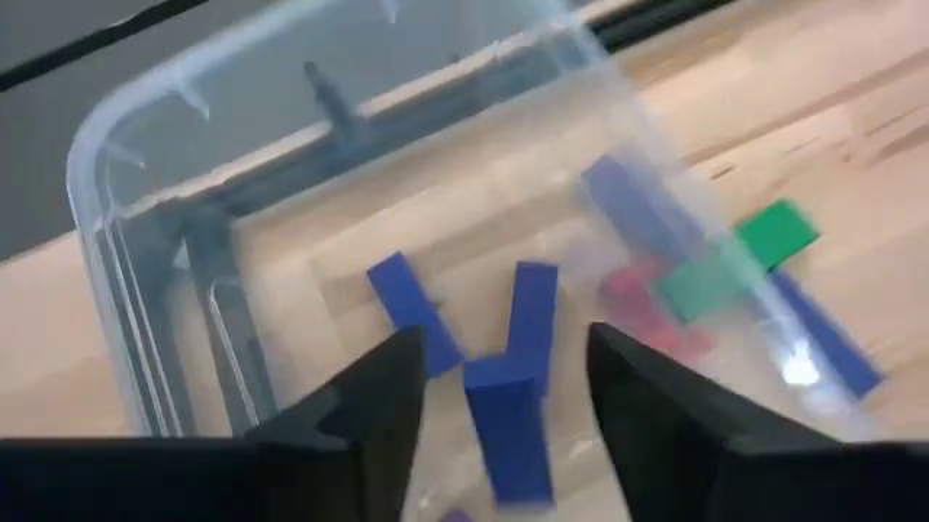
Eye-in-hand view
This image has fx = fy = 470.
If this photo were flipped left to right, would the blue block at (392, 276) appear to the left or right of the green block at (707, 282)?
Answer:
Right
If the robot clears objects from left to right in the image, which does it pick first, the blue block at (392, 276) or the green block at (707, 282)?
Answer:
The blue block
